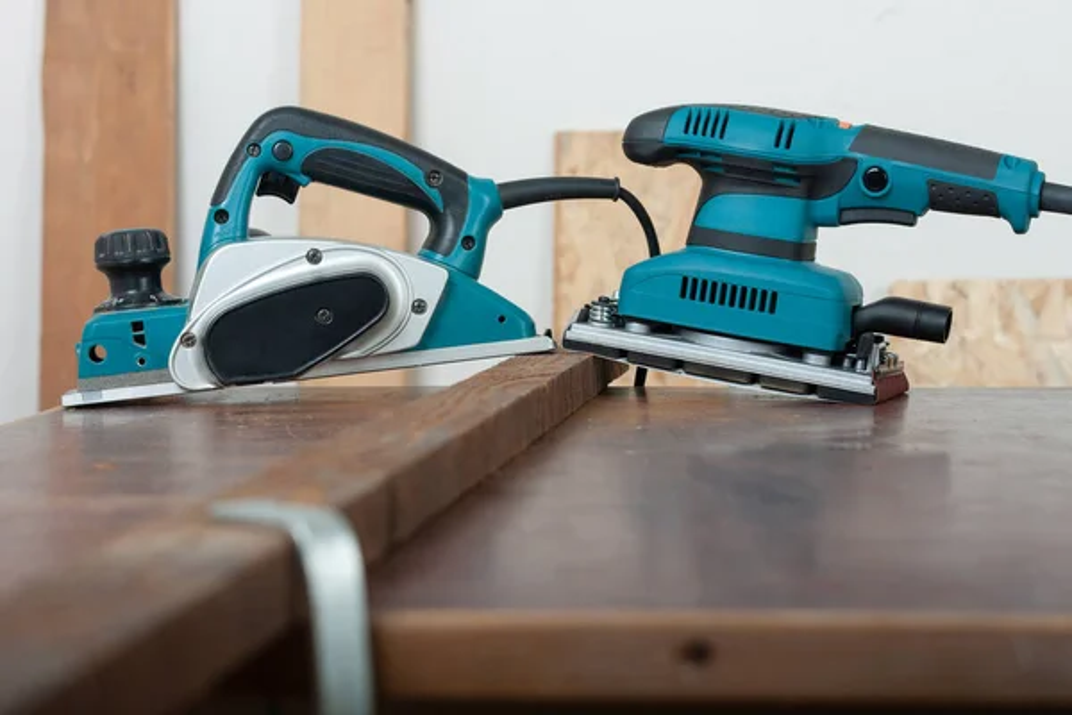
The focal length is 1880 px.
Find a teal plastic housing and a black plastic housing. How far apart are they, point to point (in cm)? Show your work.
Teal plastic housing: at (828, 149), depth ≈ 109.2 cm
Black plastic housing: at (904, 319), depth ≈ 108.0 cm
Offset across the image ≈ 10.8 cm
Depth offset = 109.2 − 108.0 = 1.2 cm
Distance = √(offset across the image² + depth offset²) = √(10.8² + 1.2²) = 10.9 cm
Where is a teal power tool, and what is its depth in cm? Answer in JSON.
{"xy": [315, 274], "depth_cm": 109.0}
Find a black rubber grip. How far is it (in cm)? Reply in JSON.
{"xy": [358, 168], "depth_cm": 115.0}
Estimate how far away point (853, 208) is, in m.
1.100
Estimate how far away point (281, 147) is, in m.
1.132
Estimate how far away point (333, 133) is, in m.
1.144
